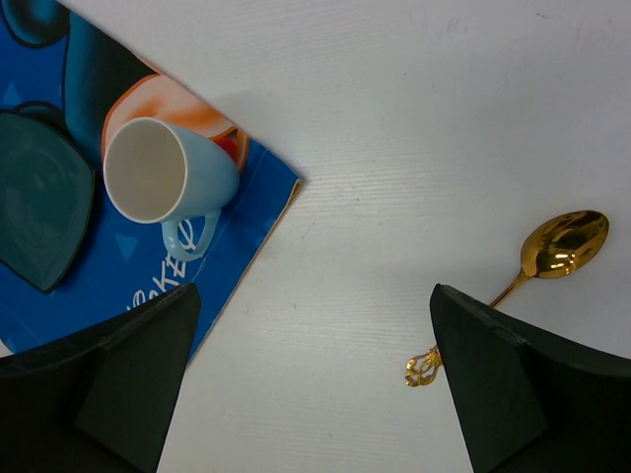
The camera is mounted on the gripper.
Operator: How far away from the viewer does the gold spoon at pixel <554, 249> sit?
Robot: 28.6 cm
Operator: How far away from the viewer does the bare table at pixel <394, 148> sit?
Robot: 33.9 cm
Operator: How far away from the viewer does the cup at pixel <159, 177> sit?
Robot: 34.0 cm
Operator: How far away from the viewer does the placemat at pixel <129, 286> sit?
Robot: 43.9 cm
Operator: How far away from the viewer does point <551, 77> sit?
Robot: 30.0 cm
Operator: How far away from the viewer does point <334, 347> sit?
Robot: 36.9 cm
